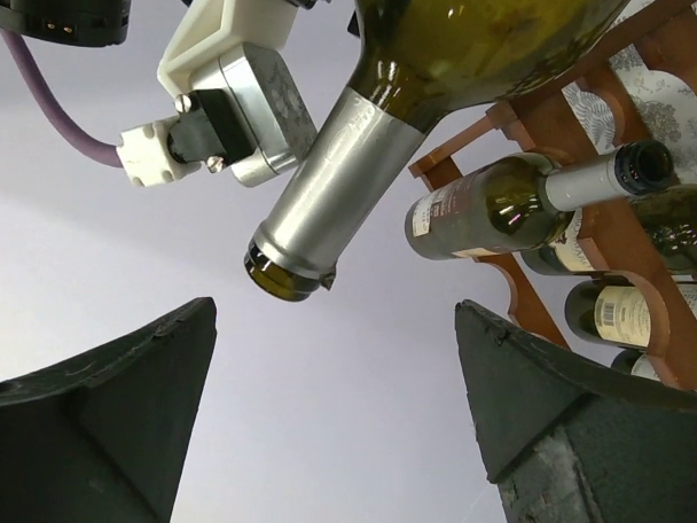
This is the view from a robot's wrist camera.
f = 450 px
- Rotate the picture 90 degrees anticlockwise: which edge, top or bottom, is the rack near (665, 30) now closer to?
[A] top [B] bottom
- A
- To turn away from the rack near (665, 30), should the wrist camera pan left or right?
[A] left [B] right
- A
